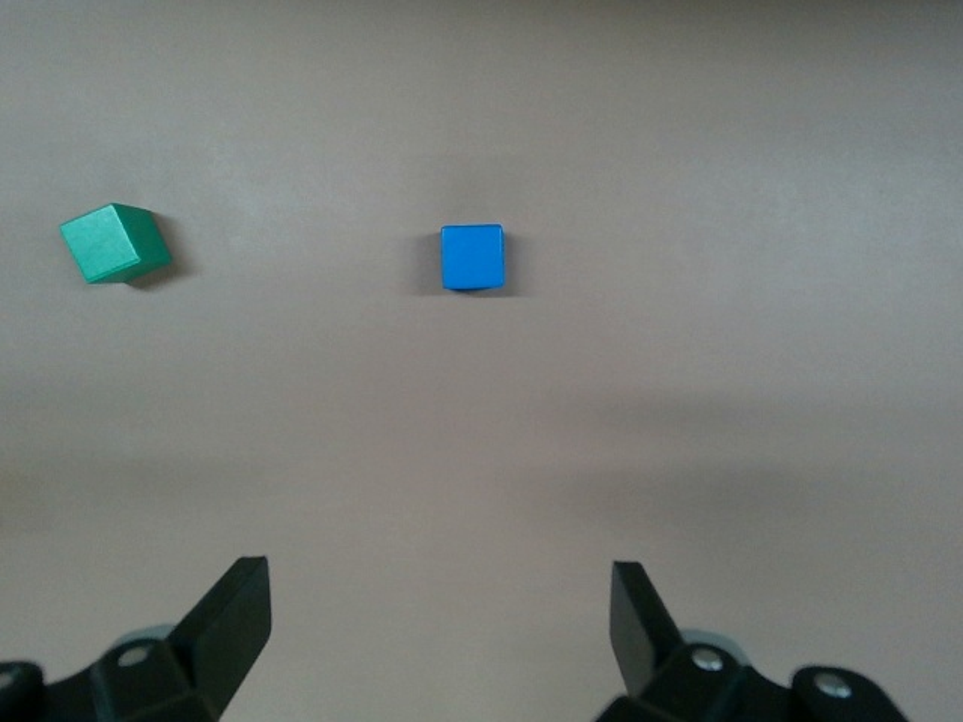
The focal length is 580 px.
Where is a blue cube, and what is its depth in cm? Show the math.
Location: (473, 256)
Opposite edges: (472, 224), (474, 291)
Apparent size = √((474 − 472)² + (291 − 224)²) = 67 px
True size ≈ 5.3 cm
Distance = focal length × true size / apparent size = 580 × 5.3 / 67 = 45.9 cm
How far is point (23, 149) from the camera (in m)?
0.490
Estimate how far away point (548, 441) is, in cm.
54.0
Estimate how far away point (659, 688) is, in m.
0.099
